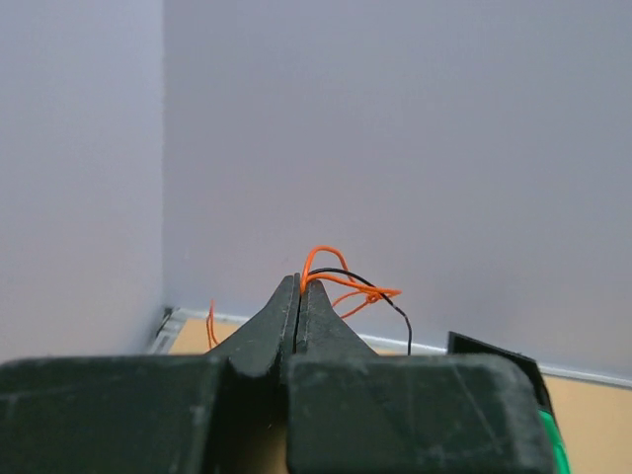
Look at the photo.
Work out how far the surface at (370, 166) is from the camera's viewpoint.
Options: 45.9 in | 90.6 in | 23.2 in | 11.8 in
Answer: 23.2 in
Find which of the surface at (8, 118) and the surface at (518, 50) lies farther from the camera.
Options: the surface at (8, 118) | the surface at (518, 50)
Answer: the surface at (518, 50)
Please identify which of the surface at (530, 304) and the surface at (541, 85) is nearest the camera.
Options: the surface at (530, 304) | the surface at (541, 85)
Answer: the surface at (541, 85)
